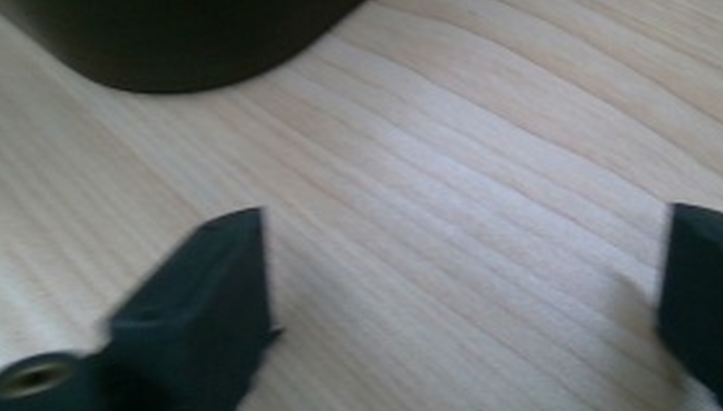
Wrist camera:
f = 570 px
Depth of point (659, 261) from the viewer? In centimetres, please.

about 10.5 cm

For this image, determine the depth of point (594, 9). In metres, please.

about 0.139 m

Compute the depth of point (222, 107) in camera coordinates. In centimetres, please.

about 13.2 cm

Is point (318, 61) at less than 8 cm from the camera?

no

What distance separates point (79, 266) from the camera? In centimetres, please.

about 11.6 cm

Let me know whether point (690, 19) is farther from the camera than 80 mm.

yes

